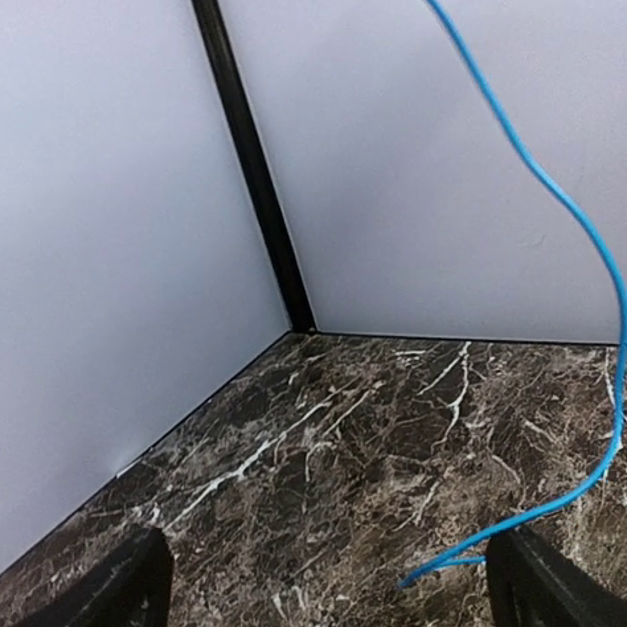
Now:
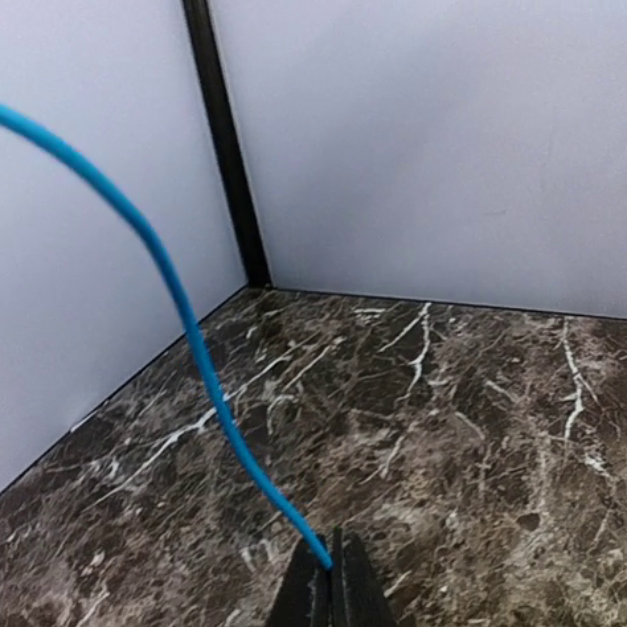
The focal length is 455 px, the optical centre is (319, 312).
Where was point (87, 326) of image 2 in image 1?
[131, 376]
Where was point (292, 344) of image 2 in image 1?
[333, 390]
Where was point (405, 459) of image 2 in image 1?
[439, 505]
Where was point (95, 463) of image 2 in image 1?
[138, 509]
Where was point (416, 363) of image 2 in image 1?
[454, 405]
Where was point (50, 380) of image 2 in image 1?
[96, 428]
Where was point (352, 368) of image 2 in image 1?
[390, 413]
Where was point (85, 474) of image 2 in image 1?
[127, 519]
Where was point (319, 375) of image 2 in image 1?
[358, 420]
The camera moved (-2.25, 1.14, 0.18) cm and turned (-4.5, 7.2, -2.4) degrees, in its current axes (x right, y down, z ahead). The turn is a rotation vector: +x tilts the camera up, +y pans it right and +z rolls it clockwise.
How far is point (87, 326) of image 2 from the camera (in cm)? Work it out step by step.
In image 1: (131, 376)
Lens distortion: too large to triangulate
Depth by eye ≈ 50.6 cm
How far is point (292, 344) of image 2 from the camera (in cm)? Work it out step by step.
In image 1: (333, 390)
Lens distortion: small
With the camera's turn undone = (333, 390) rotated by (4.5, -7.2, 2.4) degrees = (273, 353)
Shift in x = 273 − 292 = -19 px
Pixels from centre = 273 − 319 = -46 px
Depth = (focal length × move right − pixels from centre × move ahead) ÷ shift = (455 × (-2.25) − (-46) × 0.18) ÷ (-19) = (-1023.75 − (-8.28)) ÷ (-19) = -1015.47 ÷ (-19) = 53.4 cm
